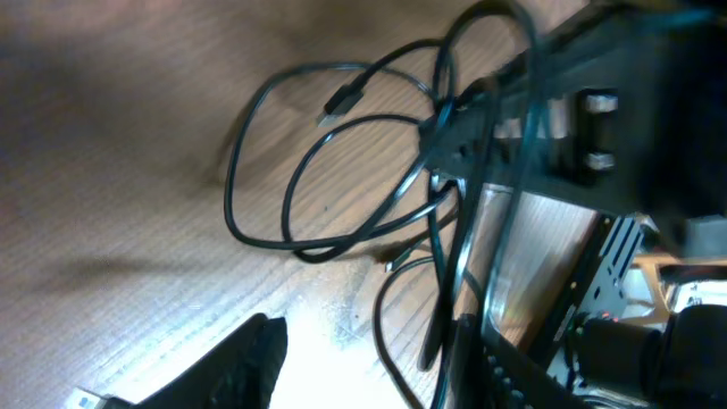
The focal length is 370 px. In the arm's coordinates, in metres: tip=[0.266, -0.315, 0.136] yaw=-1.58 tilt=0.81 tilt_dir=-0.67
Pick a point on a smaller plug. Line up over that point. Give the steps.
Smaller plug: pixel (347, 97)
Going straight down, the gripper lands at: (230, 294)
Gap right in the image: about 0.066 m
Gap up in the image: about 0.132 m
Image right, in the arm's axes = (cos(yaw), sin(yaw)) = (cos(-1.58), sin(-1.58)) = (-0.009, -1.000)
Image up, in the arm's axes = (-sin(yaw), cos(yaw)) = (1.000, -0.009)
Move = gap right * image right + gap up * image up = 0.066 * (-0.009, -1.000) + 0.132 * (1.000, -0.009) = (0.131, -0.067) m
Target = tip + move = (0.266, -0.315) + (0.131, -0.067) = (0.397, -0.382) m
Length of the move = sqrt(0.131^2 + (-0.067)^2) = 0.147 m
Already lined up (within 0.02 m)? 0.147 >= 0.02, so no
